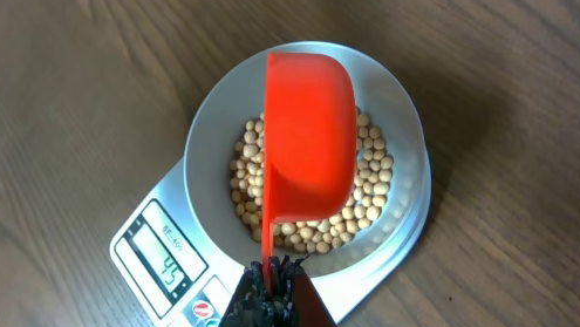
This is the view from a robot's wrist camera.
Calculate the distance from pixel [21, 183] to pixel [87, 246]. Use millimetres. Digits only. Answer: 102
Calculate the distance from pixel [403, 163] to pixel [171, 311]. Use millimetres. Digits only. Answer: 183
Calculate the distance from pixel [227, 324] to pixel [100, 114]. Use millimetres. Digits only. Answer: 309
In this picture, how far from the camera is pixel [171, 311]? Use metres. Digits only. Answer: 0.256
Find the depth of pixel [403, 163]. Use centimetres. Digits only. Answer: 19.3
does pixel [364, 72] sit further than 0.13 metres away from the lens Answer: yep
